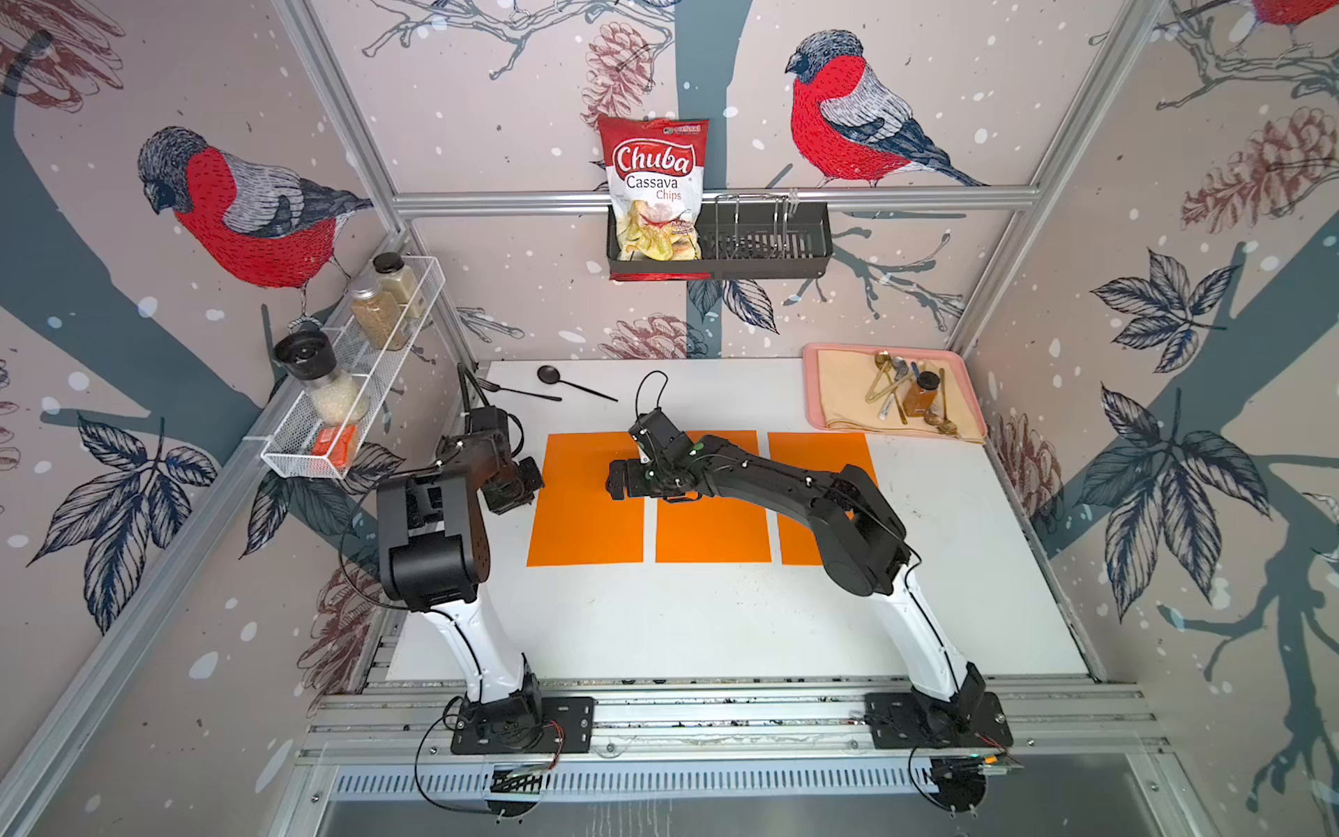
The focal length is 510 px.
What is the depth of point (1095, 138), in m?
0.85
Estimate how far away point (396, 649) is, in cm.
82.3
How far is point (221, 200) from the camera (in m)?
0.64
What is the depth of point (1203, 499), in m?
0.68
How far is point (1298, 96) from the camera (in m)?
0.56
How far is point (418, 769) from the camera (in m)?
0.70
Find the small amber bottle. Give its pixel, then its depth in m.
(919, 398), 1.068 m
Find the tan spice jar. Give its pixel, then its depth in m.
(395, 276), 0.815 m
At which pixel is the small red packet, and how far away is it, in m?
(333, 443), 0.644 m
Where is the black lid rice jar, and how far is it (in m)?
(308, 357), 0.643 m
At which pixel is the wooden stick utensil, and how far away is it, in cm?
(944, 416), 110.5 cm
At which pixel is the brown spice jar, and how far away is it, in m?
(375, 312), 0.761 m
